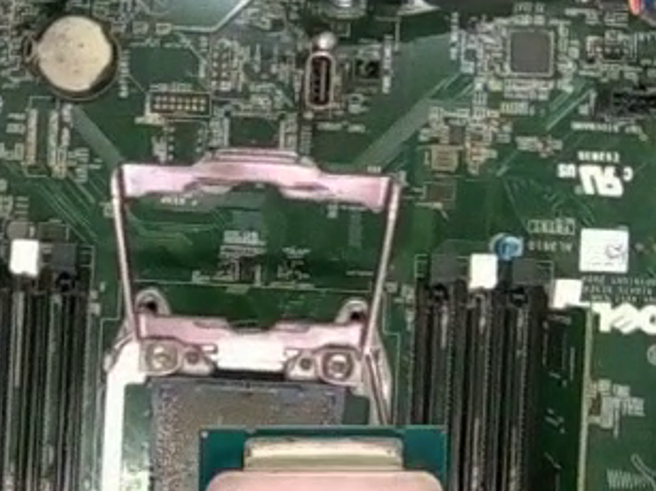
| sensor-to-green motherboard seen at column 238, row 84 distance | 22.9 centimeters. |
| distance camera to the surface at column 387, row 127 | 23.2 centimeters. |
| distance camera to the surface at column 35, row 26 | 22.4 centimeters. |
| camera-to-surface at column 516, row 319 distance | 22.9 centimeters. |
